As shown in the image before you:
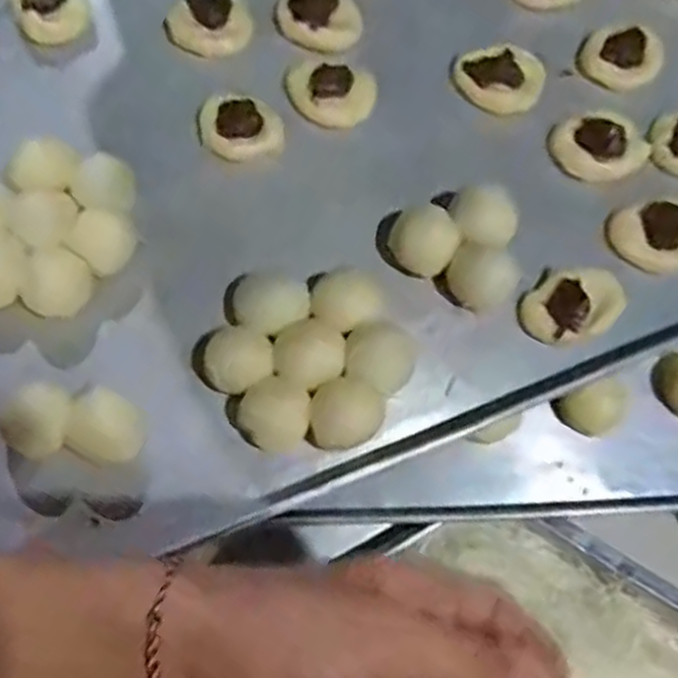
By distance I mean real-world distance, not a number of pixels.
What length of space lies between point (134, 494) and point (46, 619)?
7.73 inches

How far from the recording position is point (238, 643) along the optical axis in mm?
224

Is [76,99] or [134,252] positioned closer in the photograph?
[134,252]

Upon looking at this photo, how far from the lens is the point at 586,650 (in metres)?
0.464

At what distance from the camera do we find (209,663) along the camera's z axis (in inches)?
8.84

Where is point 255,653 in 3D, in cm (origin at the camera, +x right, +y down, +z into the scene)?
(-2.6, 9.8, 22.3)

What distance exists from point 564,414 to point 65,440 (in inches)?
12.06

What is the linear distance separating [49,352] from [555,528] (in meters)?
0.361

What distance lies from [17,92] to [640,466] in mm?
493

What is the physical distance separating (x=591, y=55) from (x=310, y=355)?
0.983ft

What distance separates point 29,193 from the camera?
47.7 cm

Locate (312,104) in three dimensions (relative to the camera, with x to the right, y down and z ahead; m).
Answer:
(-0.019, -0.156, 0.531)

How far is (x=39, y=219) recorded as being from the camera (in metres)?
0.471

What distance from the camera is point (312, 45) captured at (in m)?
0.546

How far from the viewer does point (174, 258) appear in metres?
0.483

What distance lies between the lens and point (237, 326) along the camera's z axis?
453 mm

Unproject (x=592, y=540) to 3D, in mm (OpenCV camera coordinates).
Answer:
(174, 142, 513)

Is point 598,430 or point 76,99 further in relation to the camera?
point 76,99

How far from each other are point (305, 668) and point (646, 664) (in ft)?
1.142

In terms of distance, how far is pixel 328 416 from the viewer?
0.443 metres
